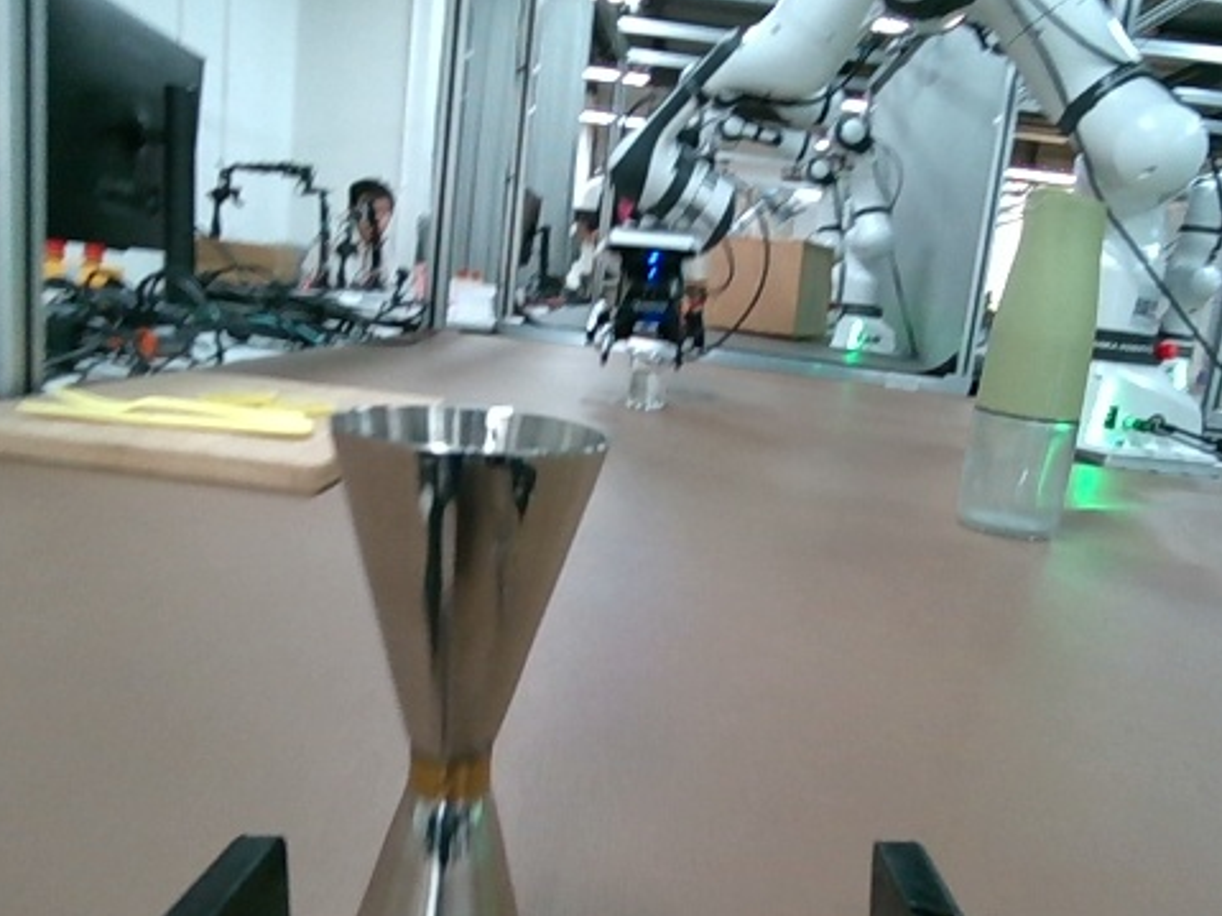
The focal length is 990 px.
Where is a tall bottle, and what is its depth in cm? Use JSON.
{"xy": [1031, 391], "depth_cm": 66.2}
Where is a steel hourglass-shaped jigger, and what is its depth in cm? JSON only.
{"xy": [465, 493], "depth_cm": 15.1}
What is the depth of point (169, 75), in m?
1.44
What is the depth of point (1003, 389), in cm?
67.6
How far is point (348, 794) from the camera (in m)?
0.26
